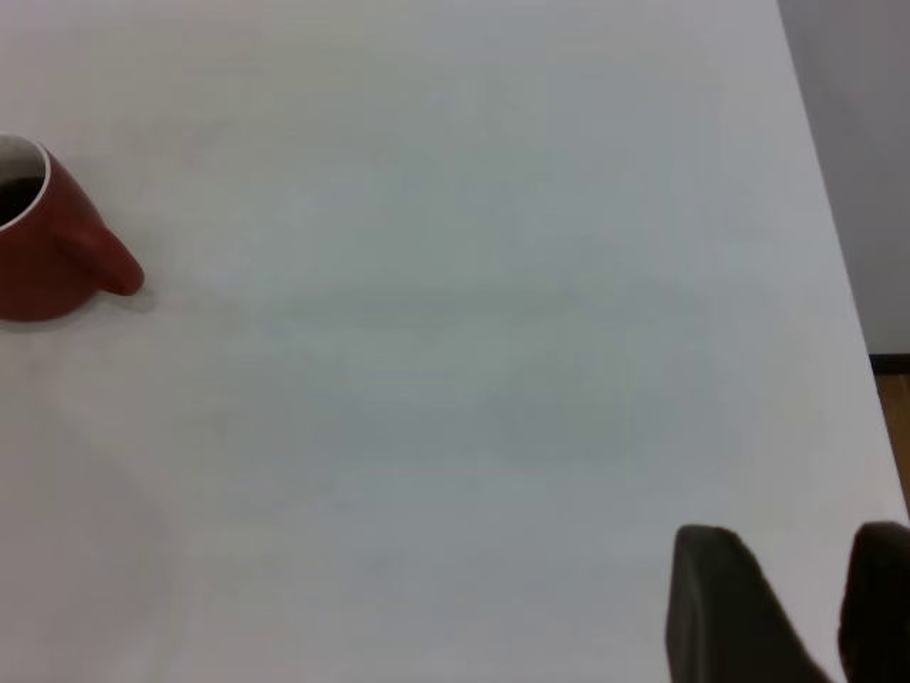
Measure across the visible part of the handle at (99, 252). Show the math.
Actual size ≈ 2.5 cm
Endpoints: (86, 267), (115, 236)
Apparent size = sqrt((115 - 86)^2 + (267 - 236)^2) = 42 px
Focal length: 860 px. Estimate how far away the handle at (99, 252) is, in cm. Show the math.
Depth = focal length * actual size / apparent size = 860 * 2.5 / 42 = 51.2 cm
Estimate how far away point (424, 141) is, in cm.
62.9
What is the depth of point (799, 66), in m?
0.849
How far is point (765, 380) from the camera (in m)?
0.531
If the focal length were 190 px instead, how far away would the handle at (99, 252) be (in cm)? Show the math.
Depth = focal length * actual size / apparent size = 190 * 2.5 / 42 = 11.3 cm
